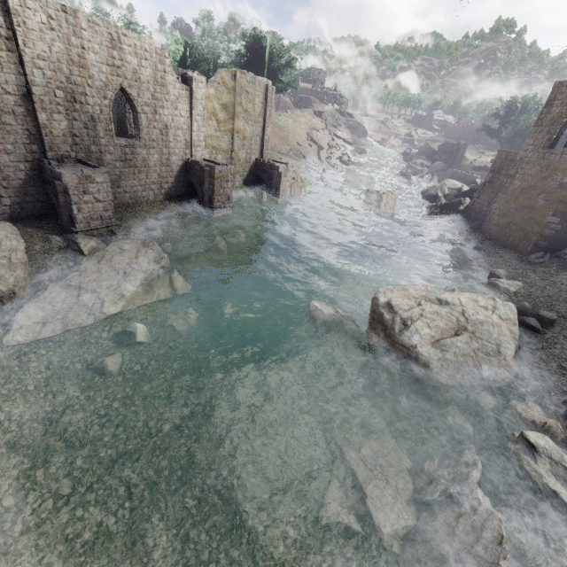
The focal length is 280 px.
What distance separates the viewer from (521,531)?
24.5 feet

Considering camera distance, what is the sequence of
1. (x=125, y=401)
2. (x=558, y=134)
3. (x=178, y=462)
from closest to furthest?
(x=178, y=462)
(x=125, y=401)
(x=558, y=134)

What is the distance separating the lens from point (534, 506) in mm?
7922

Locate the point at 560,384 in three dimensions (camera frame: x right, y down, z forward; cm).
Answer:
(1086, 398, 1112)

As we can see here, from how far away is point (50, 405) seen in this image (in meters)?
9.06

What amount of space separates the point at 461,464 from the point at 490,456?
1.54m

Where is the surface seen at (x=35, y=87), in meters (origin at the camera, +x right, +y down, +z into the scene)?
(-11.79, -9.34, 13.50)

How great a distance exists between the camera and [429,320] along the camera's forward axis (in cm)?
1180

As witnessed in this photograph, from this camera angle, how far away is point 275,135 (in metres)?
48.0

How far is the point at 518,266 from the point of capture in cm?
1942

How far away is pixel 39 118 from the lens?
46.3 feet

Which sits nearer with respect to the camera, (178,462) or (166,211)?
(178,462)

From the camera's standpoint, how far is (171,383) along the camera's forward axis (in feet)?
35.0

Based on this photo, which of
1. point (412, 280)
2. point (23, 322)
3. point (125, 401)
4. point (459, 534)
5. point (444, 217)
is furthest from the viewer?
point (444, 217)

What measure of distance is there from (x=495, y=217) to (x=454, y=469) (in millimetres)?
23218

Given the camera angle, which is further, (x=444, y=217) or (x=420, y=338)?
(x=444, y=217)

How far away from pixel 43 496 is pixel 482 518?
36.6 ft

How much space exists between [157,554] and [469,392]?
1146 centimetres

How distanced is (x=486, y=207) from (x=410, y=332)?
77.0 ft

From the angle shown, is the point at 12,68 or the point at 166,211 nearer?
the point at 12,68

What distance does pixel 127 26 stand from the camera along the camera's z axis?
1631 inches

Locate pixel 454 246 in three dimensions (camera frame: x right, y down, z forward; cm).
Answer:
(1447, -310, 2394)

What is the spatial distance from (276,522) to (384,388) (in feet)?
20.5
